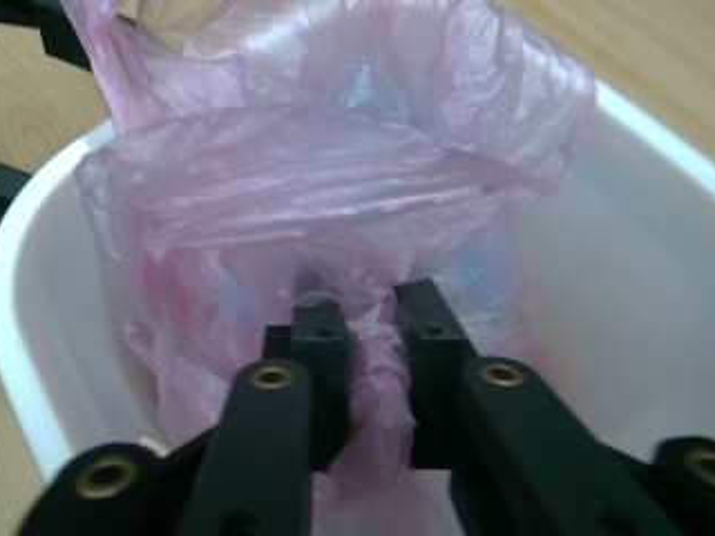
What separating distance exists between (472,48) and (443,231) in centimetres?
5.8

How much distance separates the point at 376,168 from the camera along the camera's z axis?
0.102 meters

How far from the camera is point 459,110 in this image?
0.407ft

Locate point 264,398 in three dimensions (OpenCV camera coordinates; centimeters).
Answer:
(-1.3, 1.8, 6.5)

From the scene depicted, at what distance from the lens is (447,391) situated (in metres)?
0.079

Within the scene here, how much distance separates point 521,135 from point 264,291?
0.076 metres

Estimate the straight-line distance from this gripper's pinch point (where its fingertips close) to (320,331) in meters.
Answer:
0.032

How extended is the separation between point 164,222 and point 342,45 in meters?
0.066

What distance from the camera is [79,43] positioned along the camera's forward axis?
0.146 m

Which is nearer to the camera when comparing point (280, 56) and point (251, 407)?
point (251, 407)

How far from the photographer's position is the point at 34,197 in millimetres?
107

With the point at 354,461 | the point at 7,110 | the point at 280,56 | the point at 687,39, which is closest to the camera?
the point at 354,461

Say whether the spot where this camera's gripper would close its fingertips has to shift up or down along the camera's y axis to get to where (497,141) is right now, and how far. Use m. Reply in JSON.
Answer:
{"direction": "up", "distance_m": 0.037}

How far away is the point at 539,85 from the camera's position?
12.8 cm

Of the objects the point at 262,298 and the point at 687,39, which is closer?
the point at 262,298

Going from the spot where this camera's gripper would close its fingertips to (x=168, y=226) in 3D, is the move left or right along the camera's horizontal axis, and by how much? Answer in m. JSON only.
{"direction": "left", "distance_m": 0.036}

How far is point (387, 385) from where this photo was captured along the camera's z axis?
0.082 m

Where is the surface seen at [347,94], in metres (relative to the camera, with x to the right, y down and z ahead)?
(-0.003, -0.044, 0.123)

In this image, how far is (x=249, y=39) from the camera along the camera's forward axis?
0.127m

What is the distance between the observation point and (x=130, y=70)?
122mm

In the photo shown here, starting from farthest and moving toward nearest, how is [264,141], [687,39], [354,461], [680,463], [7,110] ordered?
1. [687,39]
2. [7,110]
3. [264,141]
4. [354,461]
5. [680,463]

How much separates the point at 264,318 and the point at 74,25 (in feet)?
0.350

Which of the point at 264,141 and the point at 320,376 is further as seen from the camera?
the point at 264,141

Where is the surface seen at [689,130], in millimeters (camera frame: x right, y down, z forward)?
(194, -81, 301)

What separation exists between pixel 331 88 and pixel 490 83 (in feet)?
0.133

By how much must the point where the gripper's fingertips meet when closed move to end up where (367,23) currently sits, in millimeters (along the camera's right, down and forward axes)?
(3, -69, 12)

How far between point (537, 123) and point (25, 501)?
258mm
